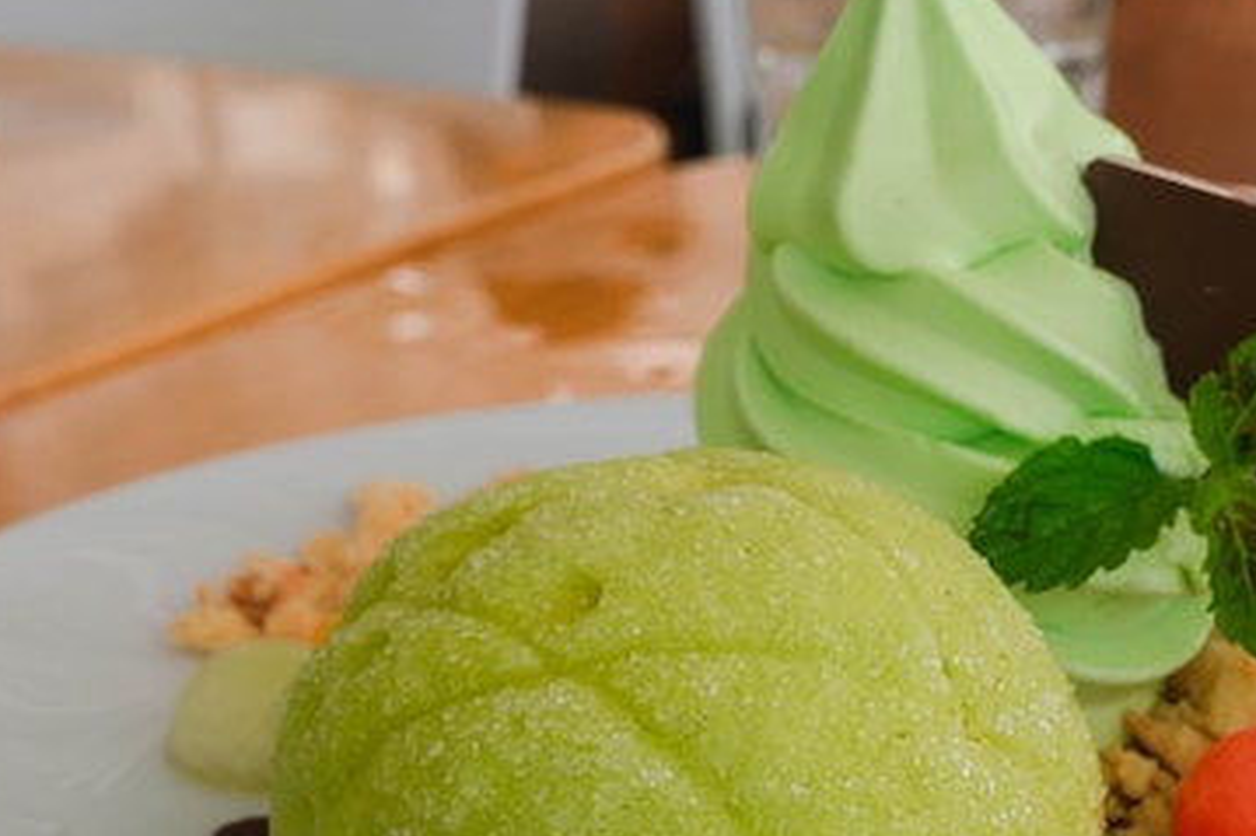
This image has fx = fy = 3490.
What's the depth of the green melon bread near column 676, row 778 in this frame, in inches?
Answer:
15.0in
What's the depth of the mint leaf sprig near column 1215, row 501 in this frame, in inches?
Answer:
17.0in
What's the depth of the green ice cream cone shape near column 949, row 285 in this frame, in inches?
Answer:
18.3in
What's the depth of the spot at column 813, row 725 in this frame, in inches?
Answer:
15.2in
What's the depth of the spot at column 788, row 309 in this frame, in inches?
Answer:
18.7in
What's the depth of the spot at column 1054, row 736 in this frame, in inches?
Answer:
16.0in
